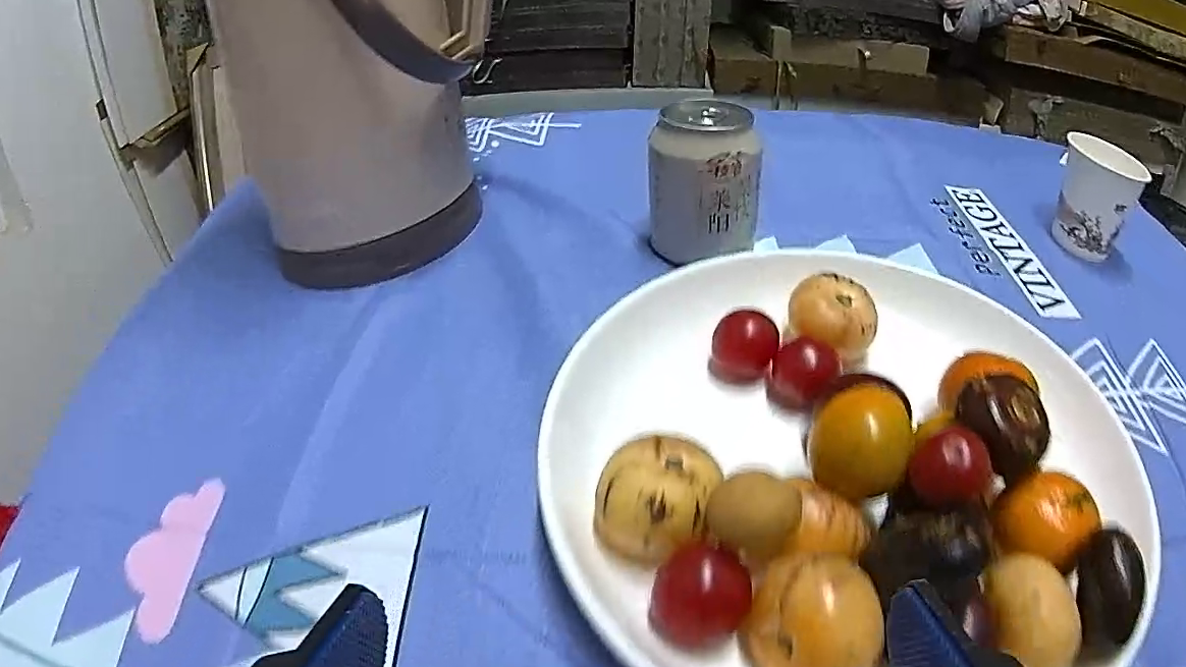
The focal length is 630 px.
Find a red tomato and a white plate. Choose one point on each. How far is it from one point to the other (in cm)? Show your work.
Red tomato: at (700, 590), depth ≈ 18.1 cm
White plate: at (638, 374), depth ≈ 27.4 cm
Gap across the image ≈ 7.2 cm
Depth gap = 27.4 − 18.1 = 9.3 cm
Straight-line distance = √(gap across the image² + depth gap²) = √(7.2² + 9.3²) = 11.8 cm
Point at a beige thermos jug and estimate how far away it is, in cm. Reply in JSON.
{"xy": [349, 38], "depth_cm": 26.4}
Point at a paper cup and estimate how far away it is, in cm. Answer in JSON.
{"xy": [1102, 180], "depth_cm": 33.5}
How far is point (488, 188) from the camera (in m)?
0.45
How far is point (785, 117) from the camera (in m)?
0.54
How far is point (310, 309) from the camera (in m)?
0.36
